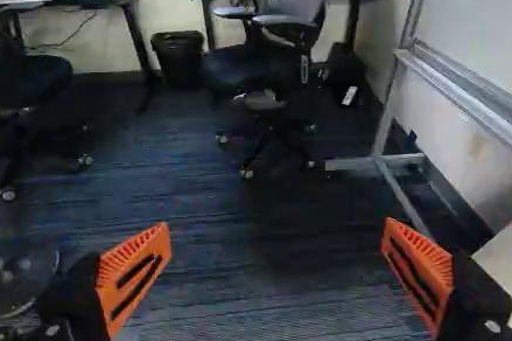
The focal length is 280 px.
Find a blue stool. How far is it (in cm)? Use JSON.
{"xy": [9, 280], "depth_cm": 95.9}
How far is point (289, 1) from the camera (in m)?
1.22
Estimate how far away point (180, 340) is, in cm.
89.9
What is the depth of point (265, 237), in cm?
119.9
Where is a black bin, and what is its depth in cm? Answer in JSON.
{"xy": [177, 49], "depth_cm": 209.7}
